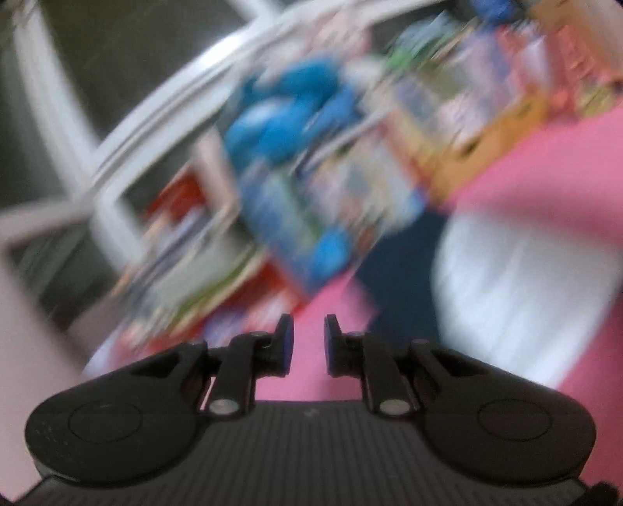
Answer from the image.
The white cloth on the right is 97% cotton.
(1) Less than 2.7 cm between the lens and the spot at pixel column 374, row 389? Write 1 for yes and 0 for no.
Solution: 0
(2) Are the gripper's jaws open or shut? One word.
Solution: Open
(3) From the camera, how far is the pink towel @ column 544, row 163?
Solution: 41.0 cm
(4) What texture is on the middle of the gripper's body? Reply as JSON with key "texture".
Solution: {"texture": "ridged"}
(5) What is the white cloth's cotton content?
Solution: The white cloth is 97% cotton.
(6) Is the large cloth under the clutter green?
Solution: No, the large cloth is pink.
